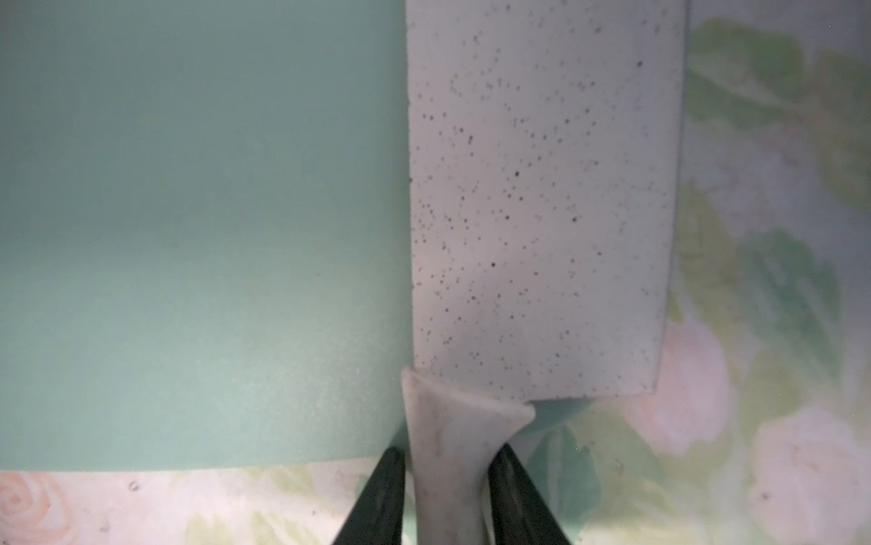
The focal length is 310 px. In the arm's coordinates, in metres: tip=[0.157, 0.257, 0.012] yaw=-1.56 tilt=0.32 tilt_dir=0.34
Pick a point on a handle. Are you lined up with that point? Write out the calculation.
Handle: pixel (448, 448)
Going straight down, the gripper lands at: (451, 453)
Offset right in the image ≈ -0.001 m
Offset up in the image ≈ 0.011 m
Image right, in the arm's axes = (cos(yaw), sin(yaw)) = (cos(-1.56), sin(-1.56)) = (0.011, -1.000)
Image up, in the arm's axes = (-sin(yaw), cos(yaw)) = (1.000, 0.011)
Move = offset right × image right + offset up × image up = -0.001 × (0.011, -1.000) + 0.011 × (1.000, 0.011) = (0.011, 0.001) m
New position = tip + move = (0.157, 0.257) + (0.011, 0.001) = (0.168, 0.258) m
Length of the move = √(0.011² + 0.001²) = 0.011 m
Lined up (within 0.02 m)? 0.011 < 0.02, so yes
